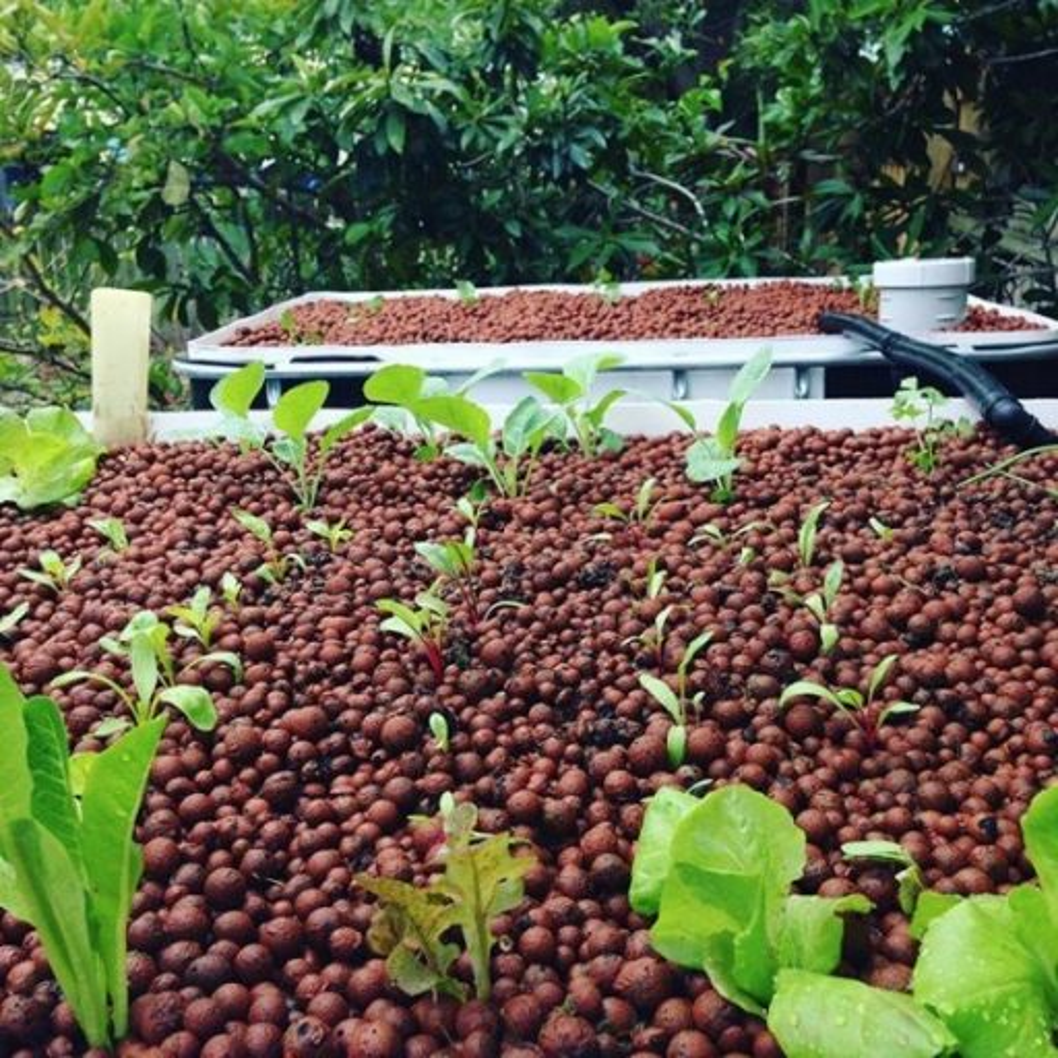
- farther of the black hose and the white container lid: The white container lid.
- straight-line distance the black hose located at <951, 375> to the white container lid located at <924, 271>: 1.8 feet.
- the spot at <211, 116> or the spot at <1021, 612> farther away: The spot at <211, 116>.
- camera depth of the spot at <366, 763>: 4.3 feet.
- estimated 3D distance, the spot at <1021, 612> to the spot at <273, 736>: 1.9 feet.
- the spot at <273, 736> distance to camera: 4.3 feet.
